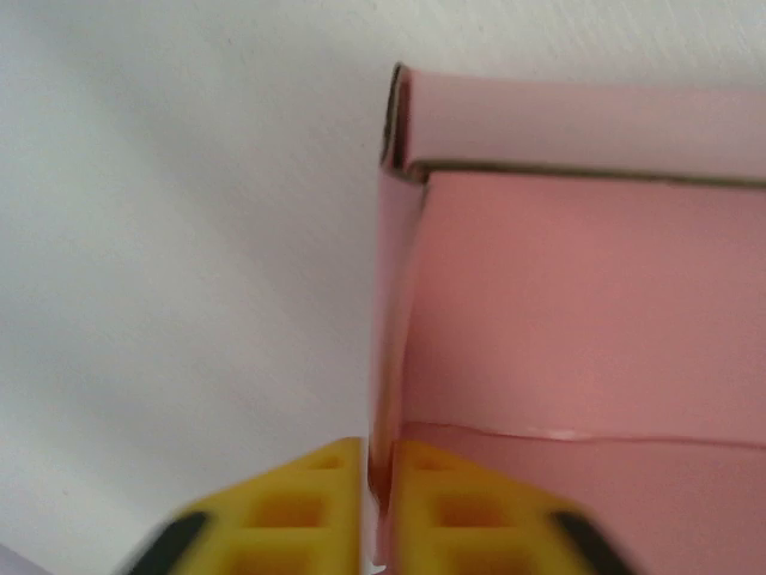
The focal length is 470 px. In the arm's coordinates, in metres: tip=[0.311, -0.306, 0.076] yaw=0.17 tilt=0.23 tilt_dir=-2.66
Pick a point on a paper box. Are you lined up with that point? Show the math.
Paper box: at (575, 312)
Going straight down, the gripper lands at: (431, 302)
Error right in the picture ≈ 0.039 m
Error up in the picture ≈ 0.009 m, after correcting for the viewing angle (in raw pixels, the point is below the landing spot)
Picture right, in the arm's axes = (cos(yaw), sin(yaw)) = (cos(0.17), sin(0.17)) = (0.986, 0.169)
Picture up, in the arm's axes = (-sin(yaw), cos(yaw)) = (-0.169, 0.986)
Move = error right · picture right + error up · picture up = 0.039 · (0.986, 0.169) + 0.009 · (-0.169, 0.986) = (0.037, 0.015) m
New position = tip + move = (0.311, -0.306) + (0.037, 0.015) = (0.348, -0.291) m
Length of the move = √(0.037² + 0.015²) = 0.040 m
Lined up (within 0.02 m)? 0.040 ≥ 0.02, so no
